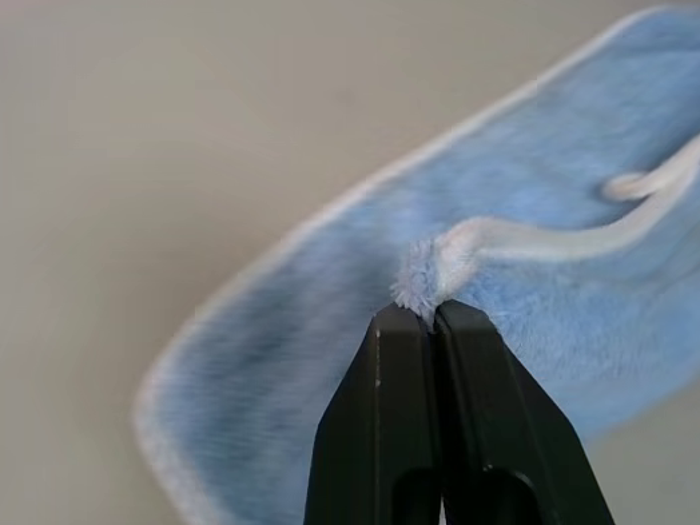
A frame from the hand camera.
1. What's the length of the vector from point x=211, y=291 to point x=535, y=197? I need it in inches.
About 5.1 inches apart.
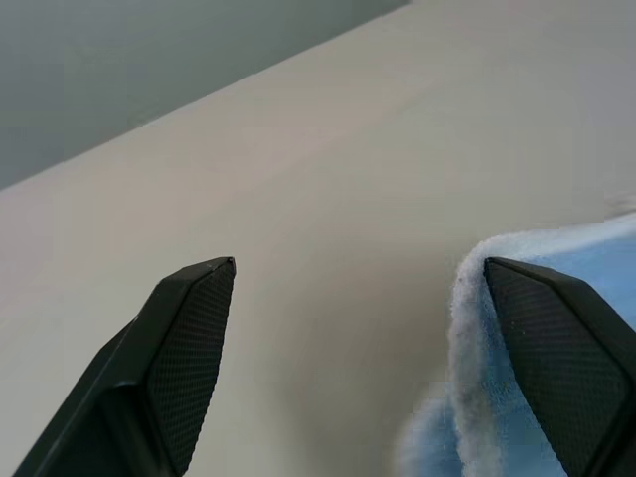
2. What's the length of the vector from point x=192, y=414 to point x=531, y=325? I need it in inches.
About 2.8 inches apart.
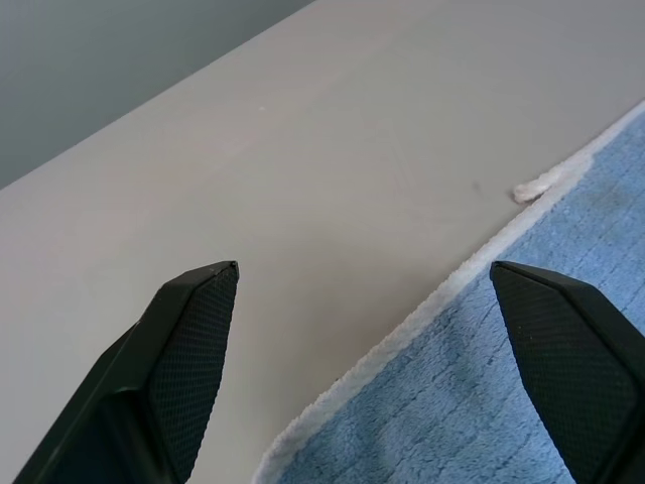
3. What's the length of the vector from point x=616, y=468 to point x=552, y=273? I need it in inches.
About 1.5 inches apart.
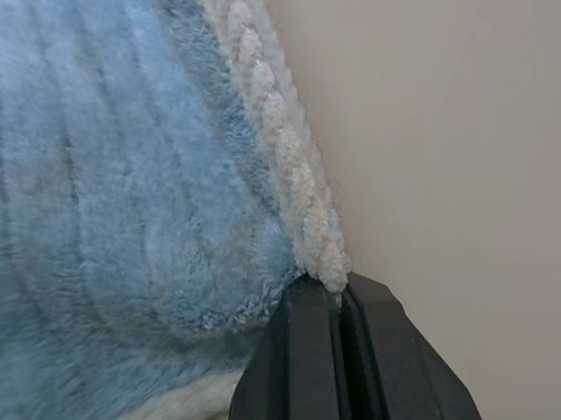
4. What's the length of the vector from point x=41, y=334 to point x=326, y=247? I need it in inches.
About 2.2 inches apart.
